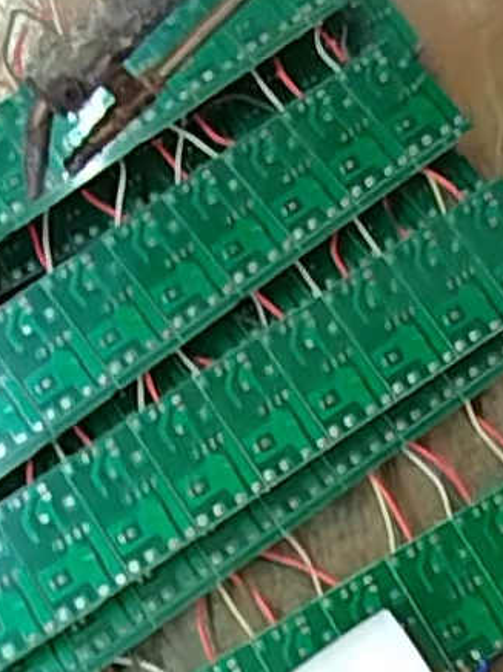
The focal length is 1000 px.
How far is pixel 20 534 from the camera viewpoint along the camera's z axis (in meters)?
0.257

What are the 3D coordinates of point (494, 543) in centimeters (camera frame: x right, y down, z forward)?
(6.4, 5.5, 25.8)

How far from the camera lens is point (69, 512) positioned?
0.258 meters

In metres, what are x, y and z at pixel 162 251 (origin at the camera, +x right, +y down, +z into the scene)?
(-0.024, -0.023, 0.277)

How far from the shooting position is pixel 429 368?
0.263 meters

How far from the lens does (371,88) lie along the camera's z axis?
28.9 cm

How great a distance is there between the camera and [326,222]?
0.907 feet

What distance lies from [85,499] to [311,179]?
0.349ft

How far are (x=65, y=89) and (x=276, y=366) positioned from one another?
88 millimetres

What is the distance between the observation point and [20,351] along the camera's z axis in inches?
10.71

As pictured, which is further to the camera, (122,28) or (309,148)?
(309,148)

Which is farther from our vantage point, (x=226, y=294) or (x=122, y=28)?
(x=226, y=294)

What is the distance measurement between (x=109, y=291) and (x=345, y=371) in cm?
6.8

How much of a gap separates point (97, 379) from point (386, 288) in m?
0.081

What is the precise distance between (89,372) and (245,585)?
0.235 feet

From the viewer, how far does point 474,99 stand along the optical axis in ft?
1.043

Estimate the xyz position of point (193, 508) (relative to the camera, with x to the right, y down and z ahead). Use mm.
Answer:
(-15, 44, 256)

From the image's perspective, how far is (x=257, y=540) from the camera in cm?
26.6

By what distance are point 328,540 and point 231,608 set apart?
3.2 cm

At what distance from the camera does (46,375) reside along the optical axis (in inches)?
10.60
